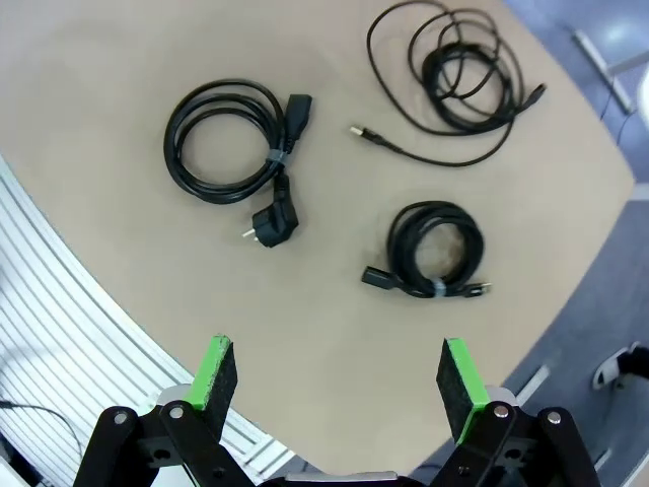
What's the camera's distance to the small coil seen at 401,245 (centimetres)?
36.2 cm or so.
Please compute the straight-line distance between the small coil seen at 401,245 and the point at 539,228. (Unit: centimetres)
Close to 18.9 cm.
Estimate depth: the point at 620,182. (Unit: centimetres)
Roughly 40.3 cm from the viewpoint.
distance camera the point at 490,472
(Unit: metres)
Roughly 0.068 m.
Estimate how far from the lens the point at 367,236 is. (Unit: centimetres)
It's about 37.5 cm away.
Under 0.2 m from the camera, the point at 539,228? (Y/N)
N
